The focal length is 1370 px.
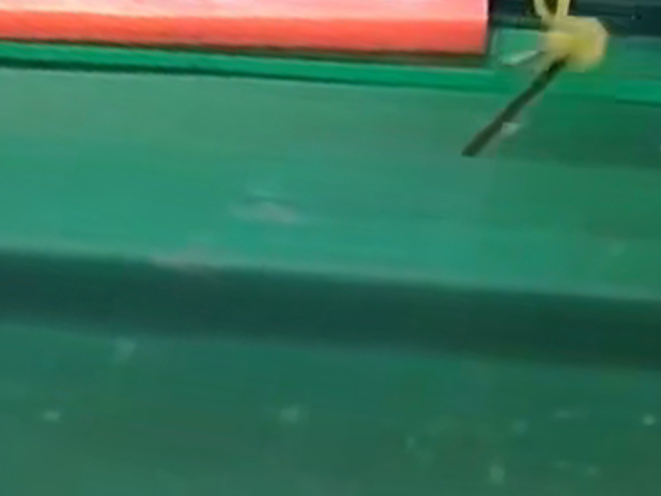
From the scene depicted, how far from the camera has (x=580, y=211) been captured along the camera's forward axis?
67.8 cm

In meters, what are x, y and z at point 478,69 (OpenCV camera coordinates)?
(0.080, -0.097, 0.750)

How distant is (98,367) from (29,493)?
0.230 feet

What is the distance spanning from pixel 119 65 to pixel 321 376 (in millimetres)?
248

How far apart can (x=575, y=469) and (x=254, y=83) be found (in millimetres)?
295

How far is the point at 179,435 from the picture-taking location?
583mm

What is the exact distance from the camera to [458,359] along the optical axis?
0.612 meters

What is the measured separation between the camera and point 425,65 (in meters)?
0.758

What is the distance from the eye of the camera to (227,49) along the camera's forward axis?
0.768 meters

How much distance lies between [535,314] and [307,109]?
0.606ft

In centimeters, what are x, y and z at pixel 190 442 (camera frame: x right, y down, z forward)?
(-6.0, 8.2, 58.0)

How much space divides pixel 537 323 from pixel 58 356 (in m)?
0.217

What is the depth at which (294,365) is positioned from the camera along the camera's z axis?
610 millimetres

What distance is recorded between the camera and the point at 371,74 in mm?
758

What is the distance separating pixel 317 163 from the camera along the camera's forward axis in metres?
0.709

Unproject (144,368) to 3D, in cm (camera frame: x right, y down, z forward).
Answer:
(-8.3, 5.4, 61.1)

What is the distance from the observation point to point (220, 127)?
73.0cm
